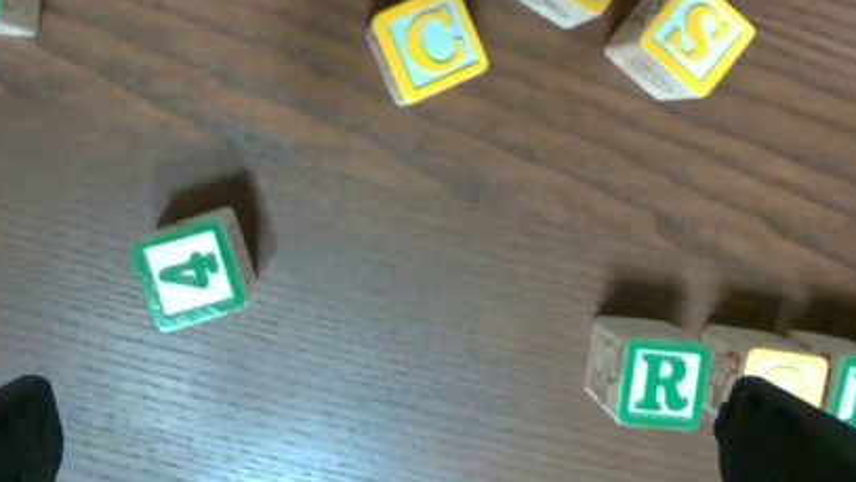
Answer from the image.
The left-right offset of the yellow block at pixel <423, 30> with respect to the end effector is 0.5 in right.
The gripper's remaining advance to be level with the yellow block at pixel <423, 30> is 5.7 in.
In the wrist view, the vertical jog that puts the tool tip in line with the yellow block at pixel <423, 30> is 0.7 in up.
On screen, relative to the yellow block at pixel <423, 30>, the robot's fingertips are lower.
